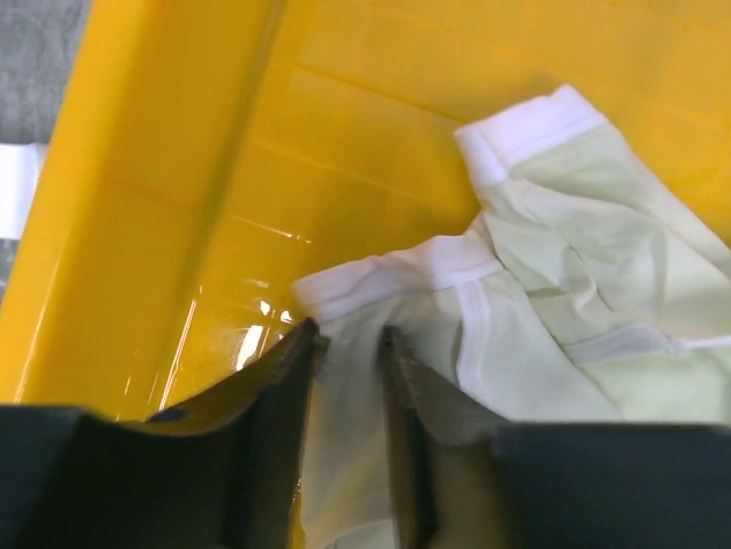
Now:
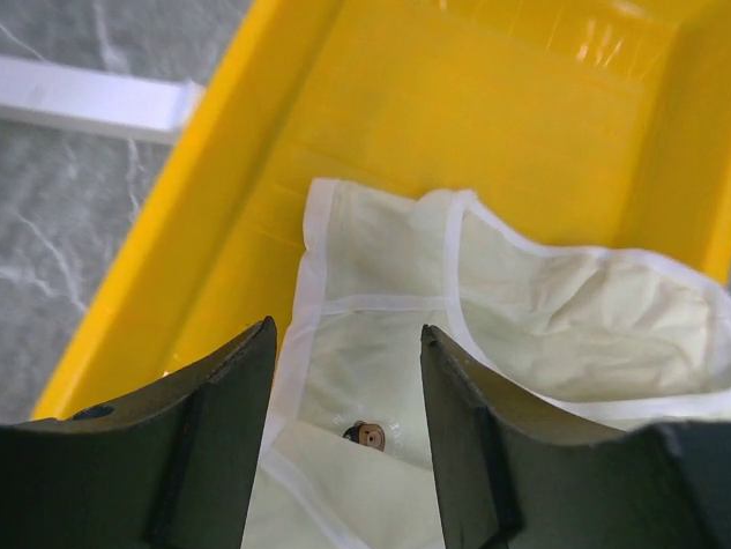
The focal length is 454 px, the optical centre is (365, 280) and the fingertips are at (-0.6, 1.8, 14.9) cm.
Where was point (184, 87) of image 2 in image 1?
[26, 148]
